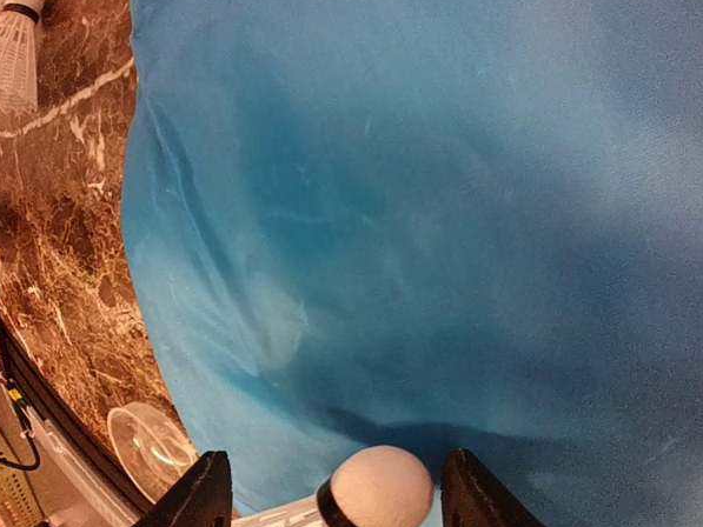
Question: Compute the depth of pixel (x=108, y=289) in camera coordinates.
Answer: Approximately 16.7 centimetres.

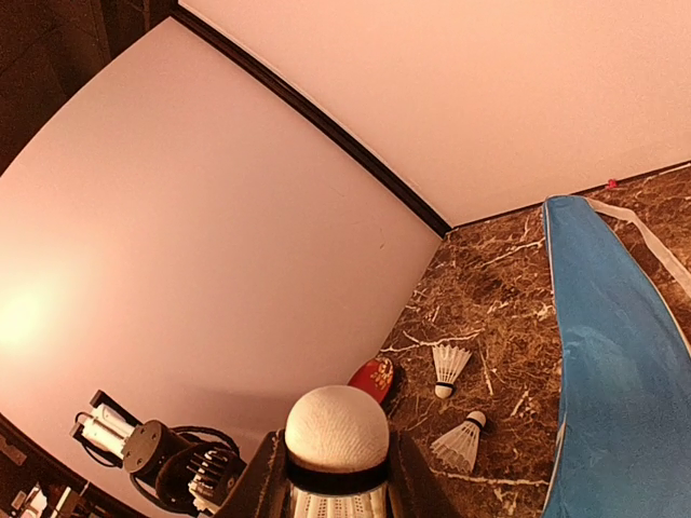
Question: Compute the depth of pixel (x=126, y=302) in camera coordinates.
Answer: Approximately 66.5 centimetres.

